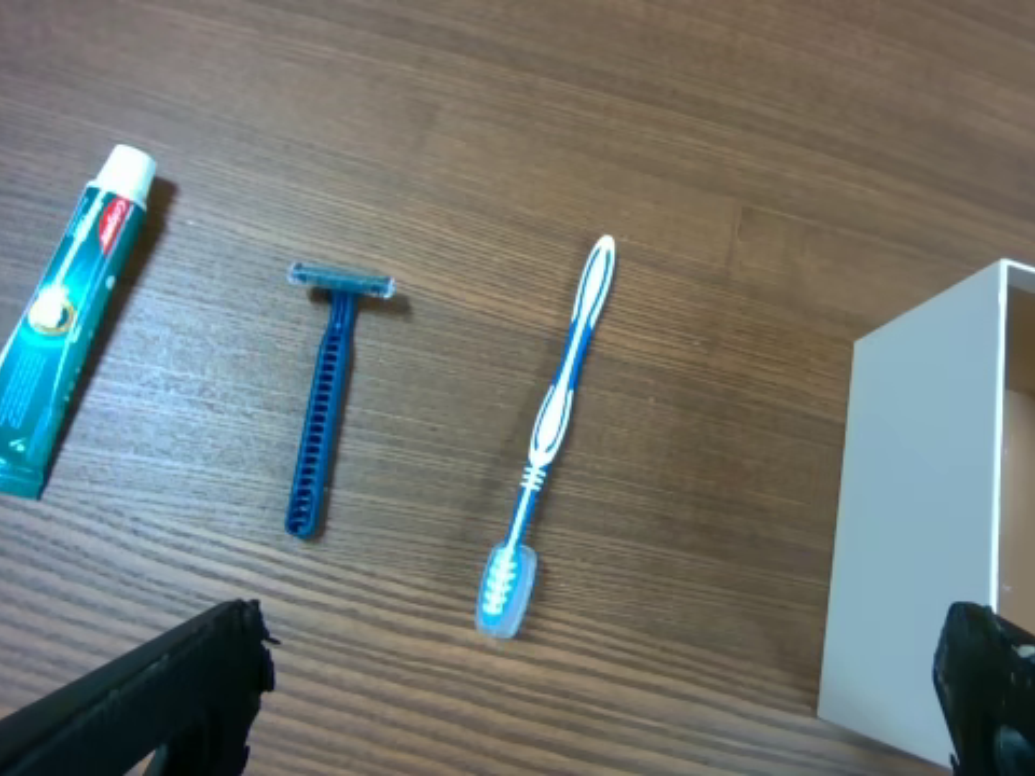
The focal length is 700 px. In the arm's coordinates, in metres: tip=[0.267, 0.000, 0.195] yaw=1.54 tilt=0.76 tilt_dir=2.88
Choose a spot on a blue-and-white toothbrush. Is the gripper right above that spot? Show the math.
Blue-and-white toothbrush: at (509, 572)
Going straight down, the gripper lands at: (499, 604)
Offset right in the picture ≈ 0.004 m
Offset up in the picture ≈ 0.012 m
Picture right, in the arm's axes = (cos(yaw), sin(yaw)) = (cos(1.54), sin(1.54)) = (0.031, 1.000)
Picture up, in the arm's axes = (-sin(yaw), cos(yaw)) = (-1.000, 0.031)
Move = offset right × picture right + offset up × picture up = 0.004 × (0.031, 1.000) + 0.012 × (-1.000, 0.031) = (-0.012, 0.004) m
Target = tip + move = (0.267, 0.000) + (-0.012, 0.004) = (0.255, 0.004) m
Length of the move = √((-0.012)² + 0.004²) = 0.013 m
Lined up (within 0.02 m)? 0.013 < 0.02, so yes
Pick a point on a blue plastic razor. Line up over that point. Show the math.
Blue plastic razor: at (348, 283)
Going straight down, the gripper lands at: (499, 604)
Offset right in the picture ≈ -0.069 m
Offset up in the picture ≈ 0.130 m
Picture right, in the arm's axes = (cos(yaw), sin(yaw)) = (cos(1.54), sin(1.54)) = (0.031, 1.000)
Picture up, in the arm's axes = (-sin(yaw), cos(yaw)) = (-1.000, 0.031)
Move = offset right × picture right + offset up × picture up = -0.069 × (0.031, 1.000) + 0.130 × (-1.000, 0.031) = (-0.132, -0.065) m
Target = tip + move = (0.267, 0.000) + (-0.132, -0.065) = (0.135, -0.065) m
Length of the move = √((-0.132)² + (-0.065)²) = 0.147 m
Lined up before the move (within 0.02 m)? 0.147 ≥ 0.02, so no
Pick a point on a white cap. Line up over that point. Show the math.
White cap: at (126, 171)
Going straight down, the gripper lands at: (499, 604)
Offset right in the picture ≈ -0.160 m
Offset up in the picture ≈ 0.168 m
Picture right, in the arm's axes = (cos(yaw), sin(yaw)) = (cos(1.54), sin(1.54)) = (0.031, 1.000)
Picture up, in the arm's axes = (-sin(yaw), cos(yaw)) = (-1.000, 0.031)
Move = offset right × picture right + offset up × picture up = -0.160 × (0.031, 1.000) + 0.168 × (-1.000, 0.031) = (-0.173, -0.155) m
Target = tip + move = (0.267, 0.000) + (-0.173, -0.155) = (0.094, -0.155) m
Length of the move = √((-0.173)² + (-0.155)²) = 0.232 m
Lined up before the move (within 0.02 m)? 0.232 ≥ 0.02, so no
